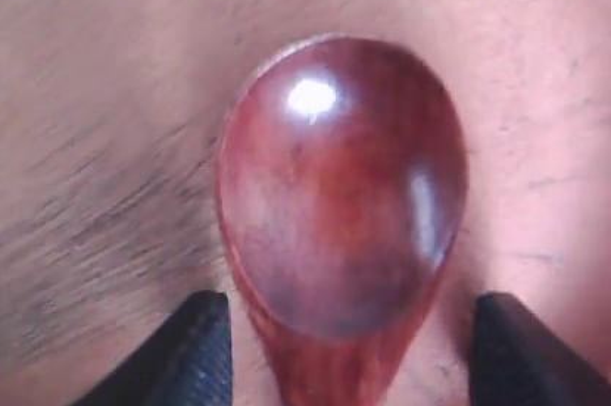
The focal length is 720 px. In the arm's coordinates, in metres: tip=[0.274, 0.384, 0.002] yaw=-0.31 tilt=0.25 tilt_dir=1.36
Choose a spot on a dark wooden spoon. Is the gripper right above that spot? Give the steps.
Dark wooden spoon: pixel (340, 189)
Going straight down, the gripper lands at: (358, 346)
Gap right in the picture ~ -0.003 m
Gap up in the picture ~ 0.027 m
Picture right, in the arm's axes = (cos(yaw), sin(yaw)) = (cos(-0.31), sin(-0.31)) = (0.952, -0.305)
Picture up, in the arm's axes = (-sin(yaw), cos(yaw)) = (0.305, 0.952)
Move = gap right * picture right + gap up * picture up = -0.003 * (0.952, -0.305) + 0.027 * (0.305, 0.952) = (0.005, 0.027) m
New position = tip + move = (0.274, 0.384) + (0.005, 0.027) = (0.279, 0.411) m
Distance to move = sqrt(0.005**2 + 0.027**2) = 0.027 m
Lined up (within 0.02 m)? 0.027 >= 0.02, so no
